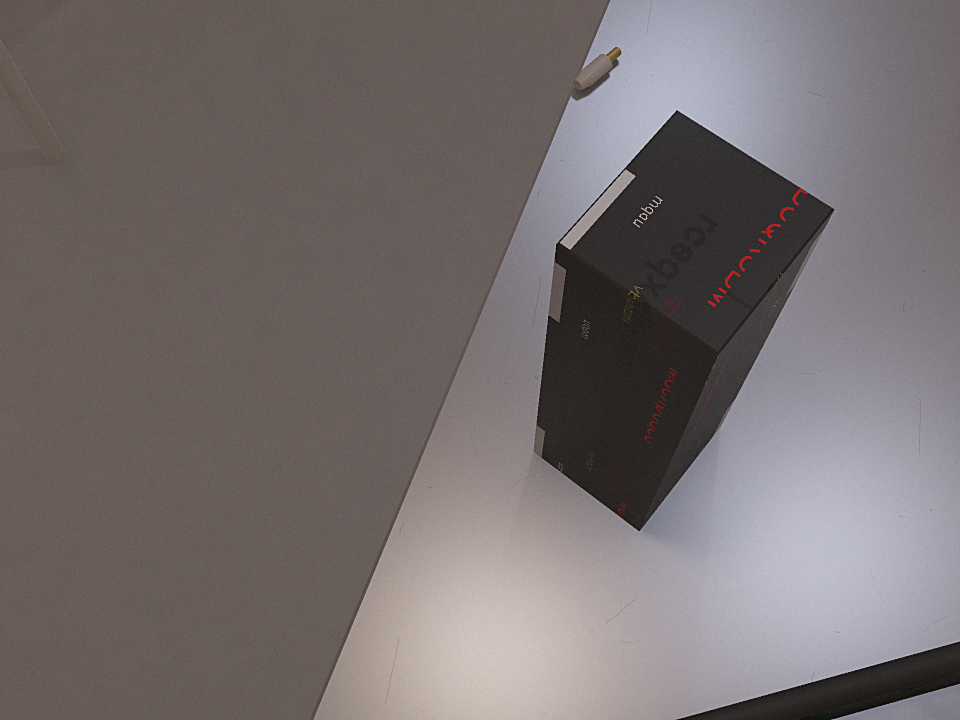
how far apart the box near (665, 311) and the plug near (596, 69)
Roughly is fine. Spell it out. Three hundred fourteen millimetres.
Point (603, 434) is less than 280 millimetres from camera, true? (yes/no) No.
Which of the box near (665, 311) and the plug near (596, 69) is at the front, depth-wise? The box.
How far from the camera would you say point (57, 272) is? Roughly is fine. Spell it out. One thousand five hundred sixteen millimetres.
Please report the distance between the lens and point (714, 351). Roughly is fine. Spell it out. Three hundred fifty-seven millimetres.
